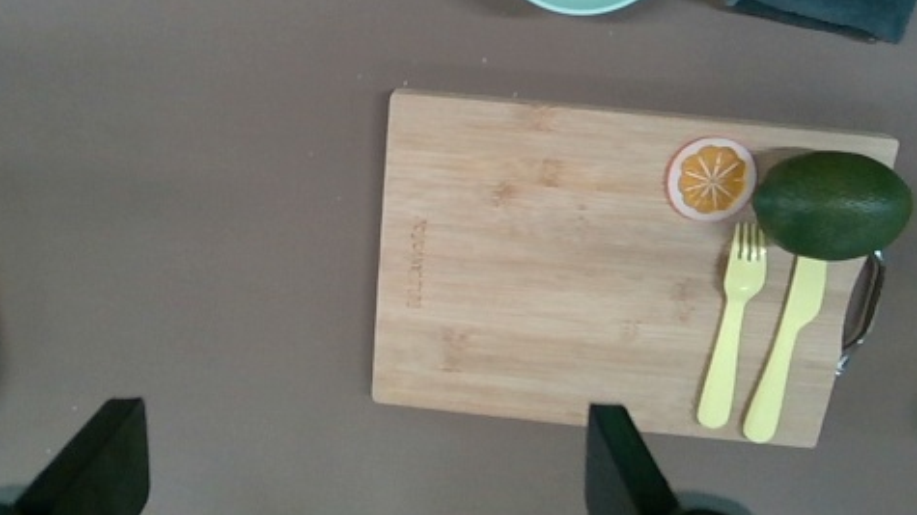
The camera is 497 mm above the table.
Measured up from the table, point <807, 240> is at 69 mm.
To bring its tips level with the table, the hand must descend 357 mm.
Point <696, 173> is 17 mm above the table.
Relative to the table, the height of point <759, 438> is 16 mm.
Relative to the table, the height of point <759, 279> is 22 mm.
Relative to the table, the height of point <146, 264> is 0 mm.
